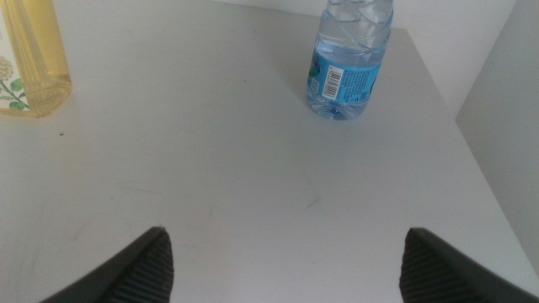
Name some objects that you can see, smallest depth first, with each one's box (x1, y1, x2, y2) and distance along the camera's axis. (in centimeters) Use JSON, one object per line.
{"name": "yellow liquid bottle", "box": [0, 0, 72, 117], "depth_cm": 32.0}
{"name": "clear plastic water bottle", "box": [307, 0, 393, 120], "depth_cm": 33.6}

